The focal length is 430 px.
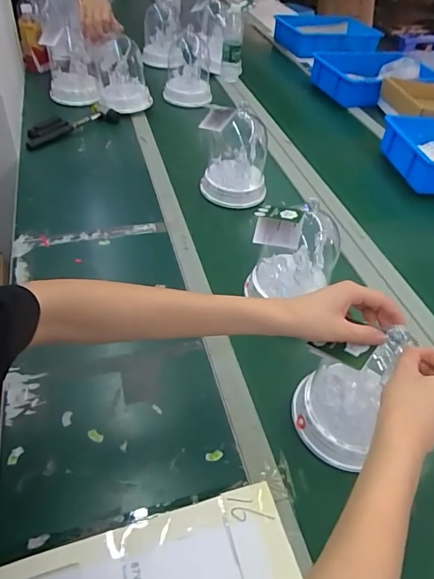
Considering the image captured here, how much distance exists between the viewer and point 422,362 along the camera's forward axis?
1.494 feet

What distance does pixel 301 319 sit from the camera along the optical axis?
1.494 feet

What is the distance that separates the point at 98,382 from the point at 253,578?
1.048ft

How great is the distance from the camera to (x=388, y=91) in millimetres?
1377

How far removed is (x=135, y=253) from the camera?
2.779 feet

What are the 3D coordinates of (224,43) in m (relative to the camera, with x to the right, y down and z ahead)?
(0.026, -0.828, 1.437)

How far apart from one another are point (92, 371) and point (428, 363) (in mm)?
450

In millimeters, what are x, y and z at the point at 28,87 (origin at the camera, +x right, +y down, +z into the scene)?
(-570, -611, 1291)

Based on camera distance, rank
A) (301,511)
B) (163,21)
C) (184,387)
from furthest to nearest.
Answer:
(163,21), (184,387), (301,511)

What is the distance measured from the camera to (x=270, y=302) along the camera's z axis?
0.46 meters

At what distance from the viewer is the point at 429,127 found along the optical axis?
48.42 inches

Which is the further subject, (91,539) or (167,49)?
(167,49)

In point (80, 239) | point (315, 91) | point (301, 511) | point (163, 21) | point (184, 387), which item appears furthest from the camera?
point (315, 91)

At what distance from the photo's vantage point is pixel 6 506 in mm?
492

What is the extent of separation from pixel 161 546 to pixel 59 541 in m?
0.11

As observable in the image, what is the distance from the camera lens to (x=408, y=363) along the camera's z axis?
1.394ft

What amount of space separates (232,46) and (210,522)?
1.44 m

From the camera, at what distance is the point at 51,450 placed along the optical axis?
1.786 ft

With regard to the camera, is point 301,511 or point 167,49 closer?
point 301,511

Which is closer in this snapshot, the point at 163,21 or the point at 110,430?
the point at 110,430

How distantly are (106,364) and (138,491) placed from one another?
0.19m

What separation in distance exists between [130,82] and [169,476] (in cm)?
108.5

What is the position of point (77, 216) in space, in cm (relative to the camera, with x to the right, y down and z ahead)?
(-30.4, -16.0, 93.2)
